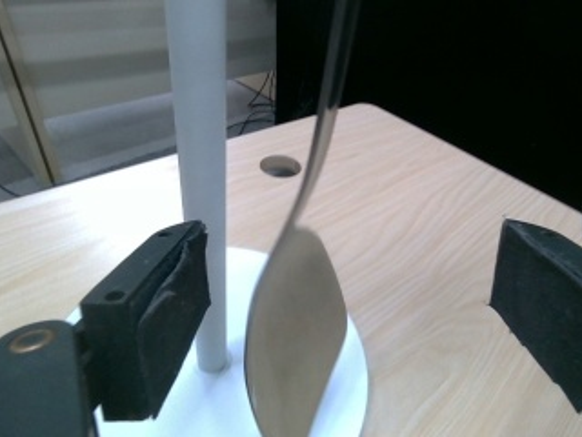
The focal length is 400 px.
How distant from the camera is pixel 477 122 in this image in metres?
1.044

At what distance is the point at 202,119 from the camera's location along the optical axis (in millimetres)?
143

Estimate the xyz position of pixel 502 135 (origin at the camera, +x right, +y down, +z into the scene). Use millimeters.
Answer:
(554, -216, 997)

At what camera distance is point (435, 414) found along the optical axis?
25.6 centimetres

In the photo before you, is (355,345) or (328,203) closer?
(355,345)

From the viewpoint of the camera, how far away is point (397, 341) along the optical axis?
0.297 meters

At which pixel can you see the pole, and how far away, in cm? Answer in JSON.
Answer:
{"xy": [200, 137], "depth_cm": 14.8}

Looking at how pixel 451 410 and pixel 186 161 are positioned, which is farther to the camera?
pixel 451 410

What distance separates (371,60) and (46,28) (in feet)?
3.160

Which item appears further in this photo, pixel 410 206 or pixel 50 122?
pixel 50 122

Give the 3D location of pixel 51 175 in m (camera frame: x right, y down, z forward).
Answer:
(-0.773, -0.139, 1.318)

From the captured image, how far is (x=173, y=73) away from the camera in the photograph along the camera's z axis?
0.134m

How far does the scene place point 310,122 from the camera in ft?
1.866

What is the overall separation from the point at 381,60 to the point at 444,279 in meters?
1.069

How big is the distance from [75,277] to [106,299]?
286 millimetres

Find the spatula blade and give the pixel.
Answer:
[295,335]

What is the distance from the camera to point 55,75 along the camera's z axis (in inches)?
48.06

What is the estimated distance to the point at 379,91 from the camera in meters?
1.304

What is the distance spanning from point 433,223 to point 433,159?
0.144 meters
